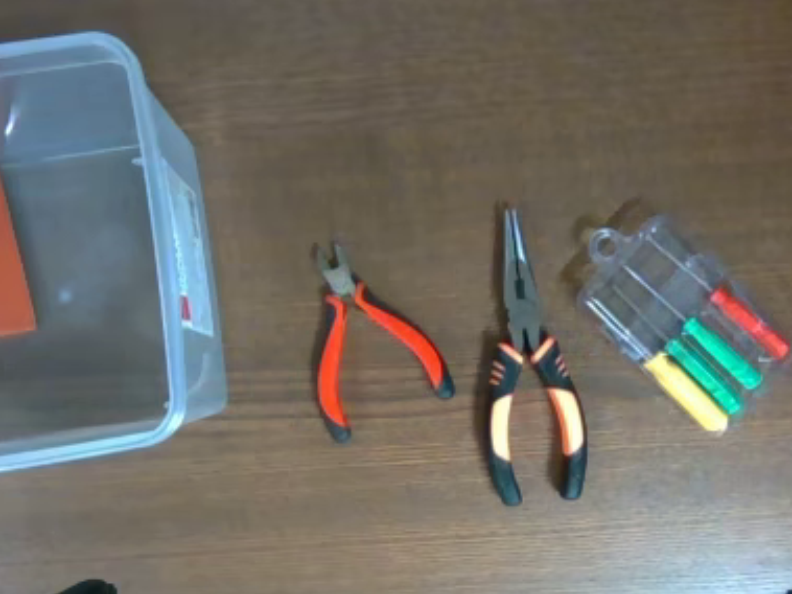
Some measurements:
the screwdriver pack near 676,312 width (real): 7.7 cm
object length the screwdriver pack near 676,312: 13.4 cm
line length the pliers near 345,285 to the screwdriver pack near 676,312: 19.1 cm
